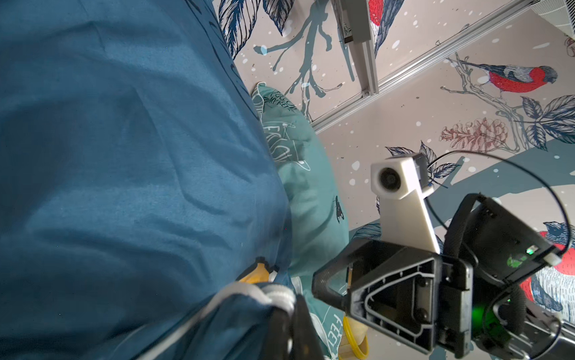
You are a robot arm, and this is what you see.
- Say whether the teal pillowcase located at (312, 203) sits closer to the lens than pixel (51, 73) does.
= no
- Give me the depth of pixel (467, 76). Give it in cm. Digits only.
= 75.6
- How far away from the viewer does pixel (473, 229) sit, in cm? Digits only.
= 20.4
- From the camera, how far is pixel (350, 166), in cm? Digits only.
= 86.7
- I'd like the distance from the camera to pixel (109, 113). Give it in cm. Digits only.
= 11.8
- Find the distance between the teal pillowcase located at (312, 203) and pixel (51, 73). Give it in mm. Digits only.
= 379
